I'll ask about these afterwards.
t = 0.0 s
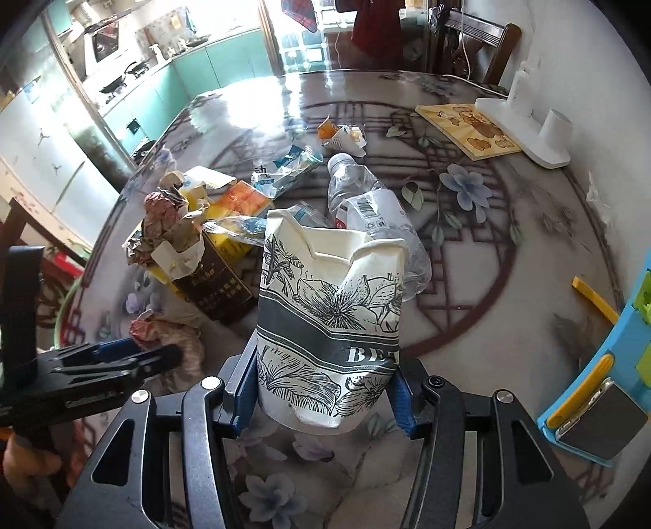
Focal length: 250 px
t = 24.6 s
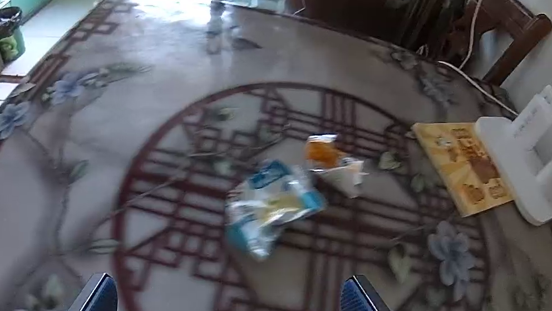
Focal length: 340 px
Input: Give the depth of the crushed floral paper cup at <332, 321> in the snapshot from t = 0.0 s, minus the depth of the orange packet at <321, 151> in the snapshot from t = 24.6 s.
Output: -26.8 cm
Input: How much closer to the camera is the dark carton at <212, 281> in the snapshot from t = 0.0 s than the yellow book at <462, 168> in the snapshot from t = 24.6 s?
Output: 19.9 cm
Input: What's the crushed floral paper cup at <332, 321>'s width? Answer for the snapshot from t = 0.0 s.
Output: 5.3 cm
